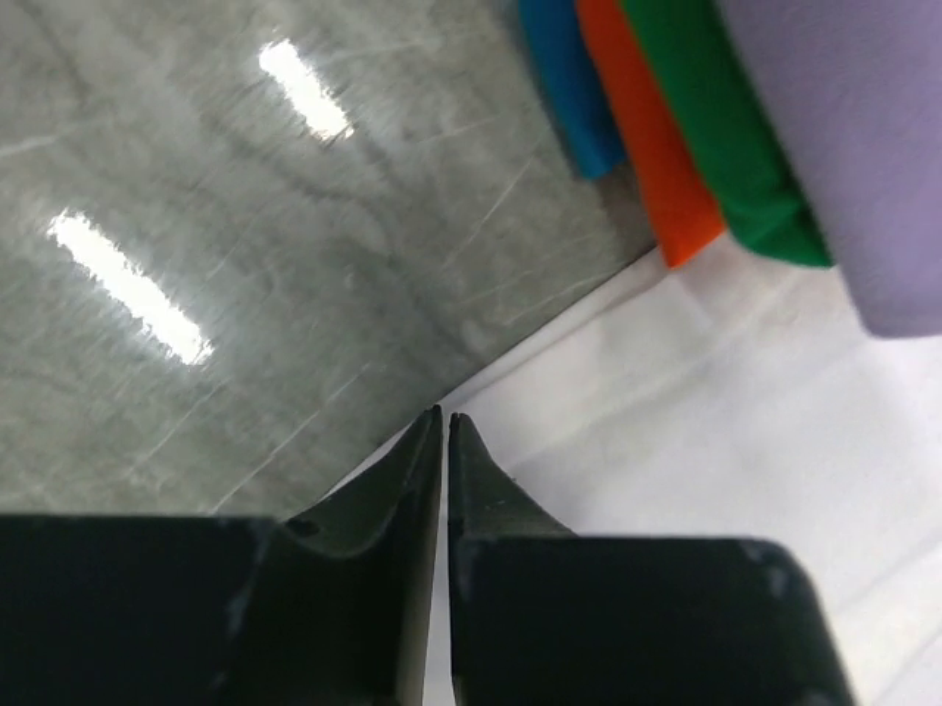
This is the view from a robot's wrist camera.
The camera sees the cloth seen at <845, 72> at a depth of 0.076 meters.
Relative to the jaws, the side-to-side position of the cloth seen at <845, 72> is 0.057 meters to the right.
